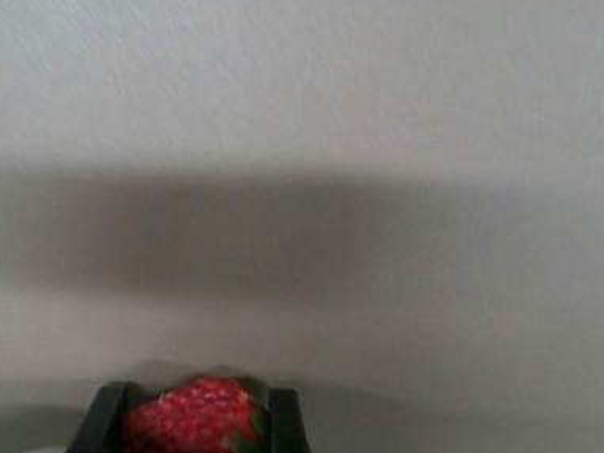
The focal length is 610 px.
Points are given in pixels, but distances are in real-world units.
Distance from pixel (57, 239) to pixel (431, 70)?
10.0 centimeters
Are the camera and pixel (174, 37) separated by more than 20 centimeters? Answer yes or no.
no
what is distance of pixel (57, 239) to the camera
14.3 centimeters
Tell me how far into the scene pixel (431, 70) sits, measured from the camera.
15.1 centimeters
